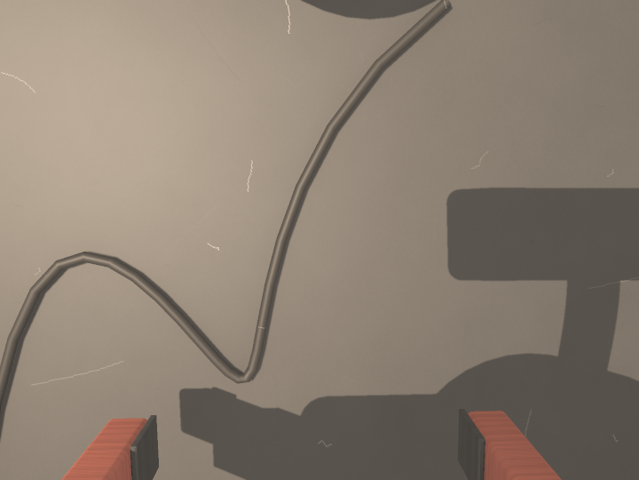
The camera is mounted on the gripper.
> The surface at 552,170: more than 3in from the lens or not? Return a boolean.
true
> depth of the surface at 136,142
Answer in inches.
6.3in
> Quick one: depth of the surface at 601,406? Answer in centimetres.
17.6cm
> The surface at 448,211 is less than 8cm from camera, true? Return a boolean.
false
